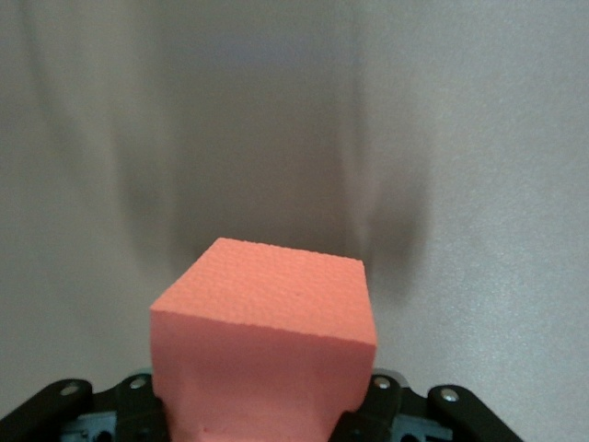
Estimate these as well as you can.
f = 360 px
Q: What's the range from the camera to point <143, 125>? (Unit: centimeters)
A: Looks like 17.4 cm.
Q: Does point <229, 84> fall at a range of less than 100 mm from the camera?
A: no
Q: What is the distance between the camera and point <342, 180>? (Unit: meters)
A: Estimated at 0.155 m.
